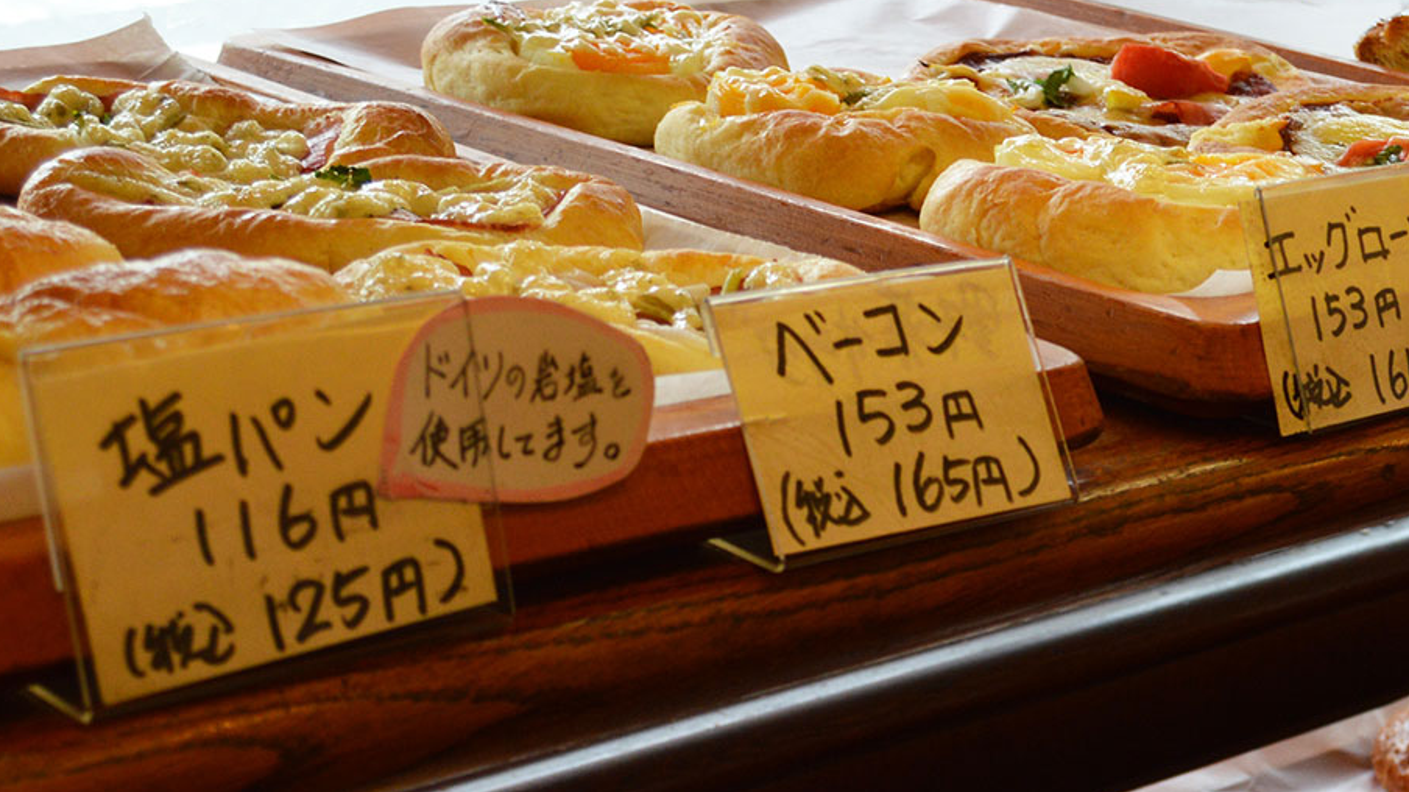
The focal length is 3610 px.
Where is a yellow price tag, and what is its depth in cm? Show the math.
Pixel: (239, 496)
Edges: (45, 484), (482, 515)
Span in pixels = √((482 - 45)² + (515 - 484)²) = 438 px
Physical span ≈ 8.3 cm
Depth = focal length · physical span / span in pixels = 3610 · 8.3 / 438 = 68.4 cm
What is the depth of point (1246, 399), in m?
0.88
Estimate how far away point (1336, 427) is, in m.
0.89
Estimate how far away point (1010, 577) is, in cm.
80.1
